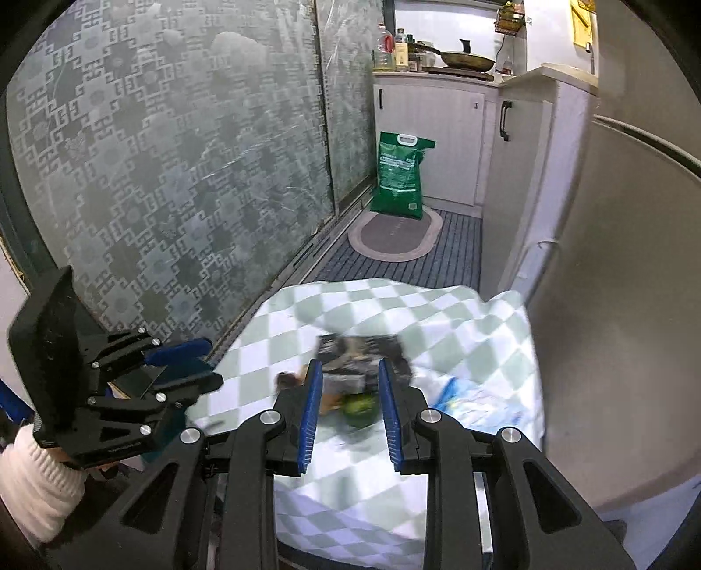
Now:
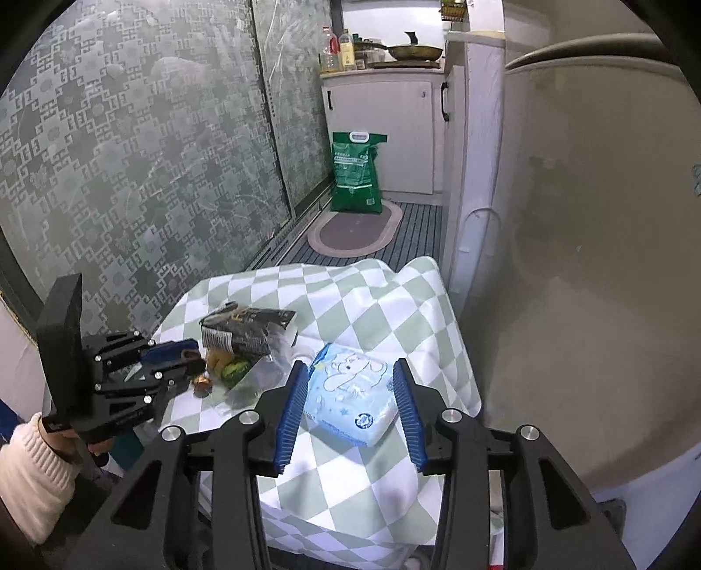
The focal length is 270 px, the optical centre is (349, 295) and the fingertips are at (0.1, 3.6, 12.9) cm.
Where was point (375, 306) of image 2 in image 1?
[486, 342]
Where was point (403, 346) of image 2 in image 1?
[509, 382]
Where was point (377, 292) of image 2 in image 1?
[482, 327]
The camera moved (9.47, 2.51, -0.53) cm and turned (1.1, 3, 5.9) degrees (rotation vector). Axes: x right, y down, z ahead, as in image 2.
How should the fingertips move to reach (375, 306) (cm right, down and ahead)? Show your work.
Same point in image 1: (486, 342)
Lens distortion: too large to triangulate
Estimated depth: about 23.2 cm
Right of the camera = (x - centre x) * depth / focal length = (375 - 349) * 23.2 / 270 = 2.2 cm
Down from the camera = (y - centre y) * depth / focal length = (306 - 295) * 23.2 / 270 = 0.9 cm
From the fingertips = (right, down, depth) - fingertips = (2.2, 0.9, 23.2) - (0.1, 3.6, 12.9) = (2.1, -2.7, 10.3) cm
Would closing now pinch that exact spot? no
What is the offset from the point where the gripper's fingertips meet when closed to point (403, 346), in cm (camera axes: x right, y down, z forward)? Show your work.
Same point in image 1: (509, 382)
Lens distortion: too large to triangulate
Estimated depth: about 20.7 cm
Right of the camera = (x - centre x) * depth / focal length = (403 - 349) * 20.7 / 270 = 4.1 cm
Down from the camera = (y - centre y) * depth / focal length = (346 - 295) * 20.7 / 270 = 3.9 cm
From the fingertips = (right, down, depth) - fingertips = (4.1, 3.9, 20.7) - (0.1, 3.6, 12.9) = (4.0, 0.3, 7.8) cm
Would closing now pinch that exact spot? no
